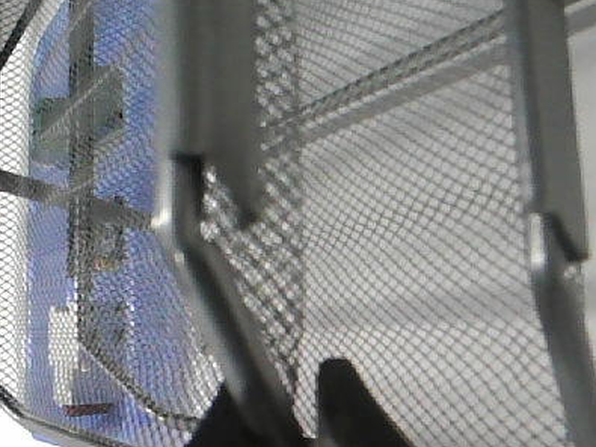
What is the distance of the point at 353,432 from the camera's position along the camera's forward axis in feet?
0.295

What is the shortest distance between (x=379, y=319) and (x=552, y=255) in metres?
0.144

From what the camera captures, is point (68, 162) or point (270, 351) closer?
point (270, 351)

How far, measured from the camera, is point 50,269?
30.2 centimetres

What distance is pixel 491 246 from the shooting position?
8.52 inches

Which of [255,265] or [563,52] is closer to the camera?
[255,265]

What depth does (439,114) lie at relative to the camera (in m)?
0.234

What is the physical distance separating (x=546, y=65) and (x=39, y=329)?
23.9 cm

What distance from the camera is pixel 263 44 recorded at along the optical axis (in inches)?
3.91

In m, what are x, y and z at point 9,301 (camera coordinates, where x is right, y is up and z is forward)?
(-0.119, -0.032, 0.305)

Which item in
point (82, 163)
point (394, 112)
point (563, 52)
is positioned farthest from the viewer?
point (82, 163)

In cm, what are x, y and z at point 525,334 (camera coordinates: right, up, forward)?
(6.3, -3.1, 20.9)

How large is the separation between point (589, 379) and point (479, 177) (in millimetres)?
101

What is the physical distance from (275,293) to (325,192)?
18.1 centimetres

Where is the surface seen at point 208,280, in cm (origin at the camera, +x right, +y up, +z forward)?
(-1.0, -0.6, 7.9)

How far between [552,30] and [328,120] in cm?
16.6

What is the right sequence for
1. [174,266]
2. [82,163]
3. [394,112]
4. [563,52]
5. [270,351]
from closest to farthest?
[174,266] < [270,351] < [563,52] < [394,112] < [82,163]

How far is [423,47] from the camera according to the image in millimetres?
238

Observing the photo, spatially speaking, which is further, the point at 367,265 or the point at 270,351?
the point at 367,265

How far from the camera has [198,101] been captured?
0.263 feet

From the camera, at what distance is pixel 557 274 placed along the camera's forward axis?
0.375 ft

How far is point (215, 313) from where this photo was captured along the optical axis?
0.081m
